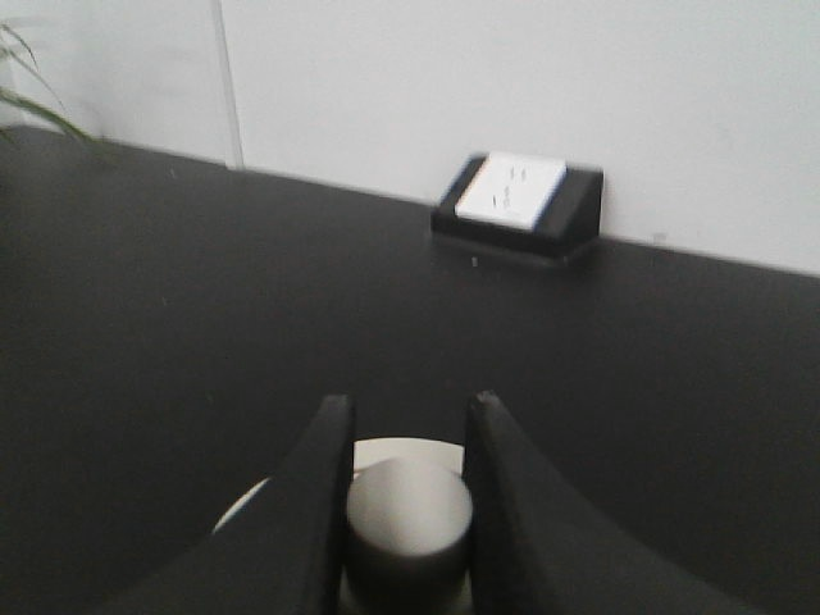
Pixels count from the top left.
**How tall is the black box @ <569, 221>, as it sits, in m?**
0.062

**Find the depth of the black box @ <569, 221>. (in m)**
0.578

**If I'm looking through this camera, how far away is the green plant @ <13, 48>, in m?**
1.244

